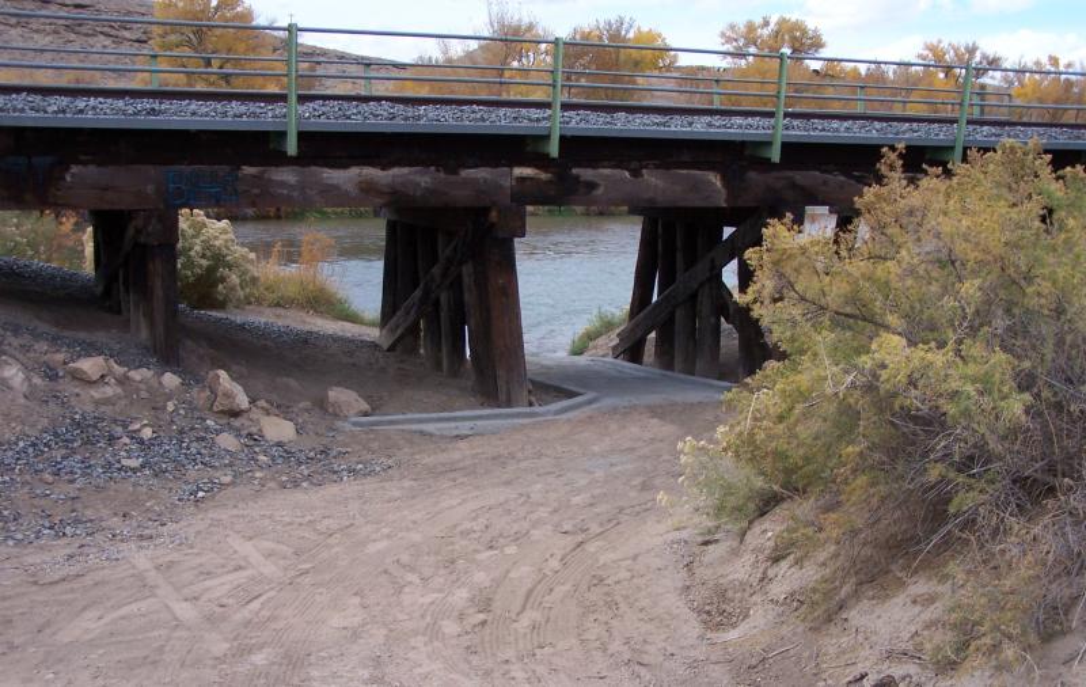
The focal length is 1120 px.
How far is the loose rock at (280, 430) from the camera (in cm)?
893.8
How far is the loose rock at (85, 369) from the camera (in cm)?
864.8
